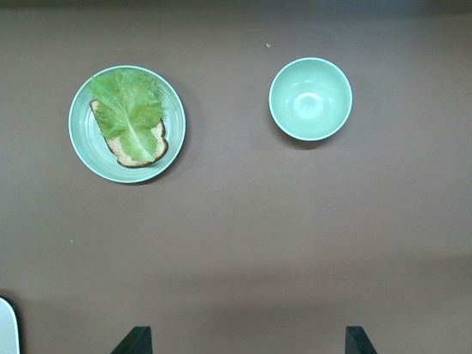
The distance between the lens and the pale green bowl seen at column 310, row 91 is 57.6 centimeters.
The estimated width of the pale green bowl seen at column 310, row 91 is 13.3 centimeters.
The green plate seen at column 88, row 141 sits 57.4 centimeters from the camera.
